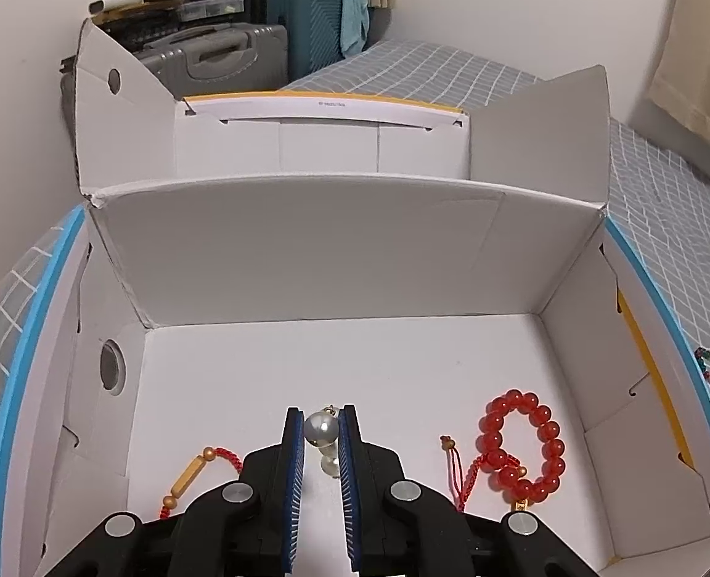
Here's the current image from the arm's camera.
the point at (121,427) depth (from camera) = 18.7 cm
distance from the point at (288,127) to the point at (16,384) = 36.5 cm
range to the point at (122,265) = 20.2 cm
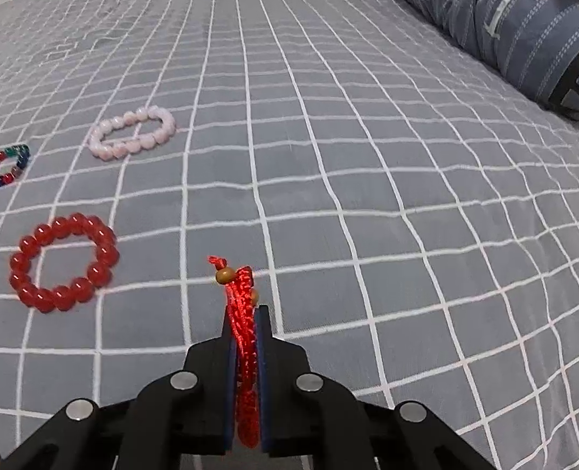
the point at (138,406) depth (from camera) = 5.8 cm
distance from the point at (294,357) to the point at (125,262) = 13.7 cm
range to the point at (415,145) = 27.0 cm
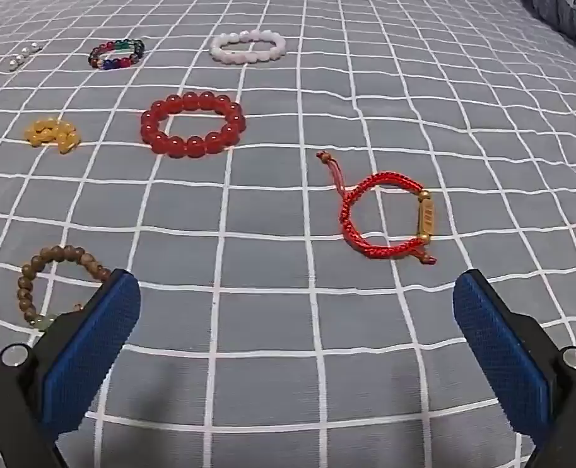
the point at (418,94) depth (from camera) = 32.3 cm
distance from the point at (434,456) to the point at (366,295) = 9.4 cm
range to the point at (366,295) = 20.6 cm
